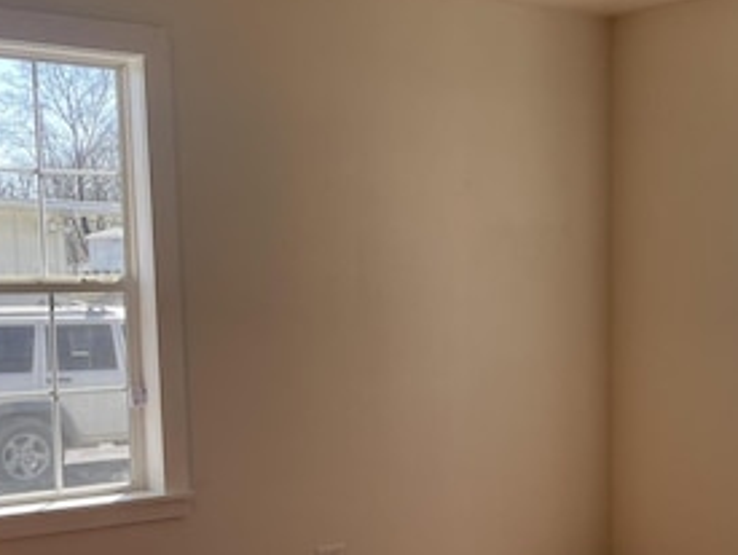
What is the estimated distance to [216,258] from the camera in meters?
4.39

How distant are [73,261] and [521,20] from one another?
79.5 inches

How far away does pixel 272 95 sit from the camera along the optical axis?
14.8 ft

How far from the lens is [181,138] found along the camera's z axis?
171 inches

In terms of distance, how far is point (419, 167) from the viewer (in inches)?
189

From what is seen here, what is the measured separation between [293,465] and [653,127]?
2016 millimetres

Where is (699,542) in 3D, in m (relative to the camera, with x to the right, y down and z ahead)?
(1.35, 1.09, 4.85)

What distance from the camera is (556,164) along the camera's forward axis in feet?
16.9

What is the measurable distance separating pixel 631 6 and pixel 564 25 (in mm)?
288

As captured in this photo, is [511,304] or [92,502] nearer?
[92,502]

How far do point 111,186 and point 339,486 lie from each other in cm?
134

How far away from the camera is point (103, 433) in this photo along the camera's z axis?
433 cm

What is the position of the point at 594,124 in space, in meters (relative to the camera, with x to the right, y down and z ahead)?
(0.96, -0.65, 5.24)

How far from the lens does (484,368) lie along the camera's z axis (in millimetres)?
4981

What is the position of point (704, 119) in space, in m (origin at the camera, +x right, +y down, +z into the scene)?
(1.32, -0.63, 4.80)

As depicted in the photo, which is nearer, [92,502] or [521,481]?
[92,502]

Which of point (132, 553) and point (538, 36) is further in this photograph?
point (538, 36)

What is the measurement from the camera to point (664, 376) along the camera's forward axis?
198 inches

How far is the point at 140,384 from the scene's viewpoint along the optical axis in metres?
4.36

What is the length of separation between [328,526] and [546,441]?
3.50 ft

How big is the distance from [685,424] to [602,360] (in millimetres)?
534
